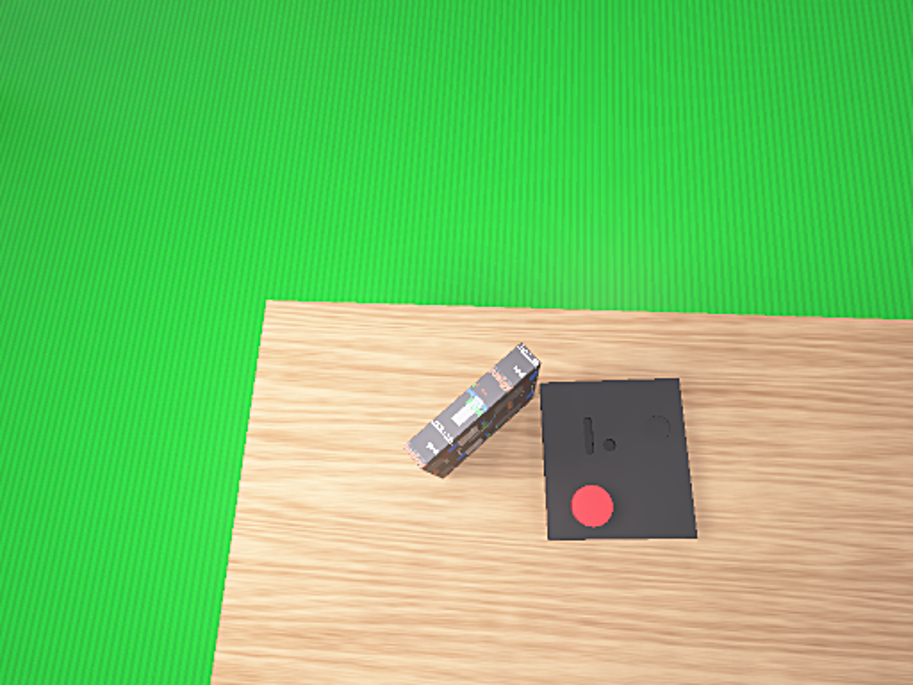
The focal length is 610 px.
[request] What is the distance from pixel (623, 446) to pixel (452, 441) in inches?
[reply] 12in.
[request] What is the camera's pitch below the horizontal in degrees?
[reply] 74 deg.
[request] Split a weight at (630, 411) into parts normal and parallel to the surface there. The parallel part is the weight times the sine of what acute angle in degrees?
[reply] 0 deg.
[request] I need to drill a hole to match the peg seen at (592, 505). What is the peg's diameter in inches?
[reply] 2in.
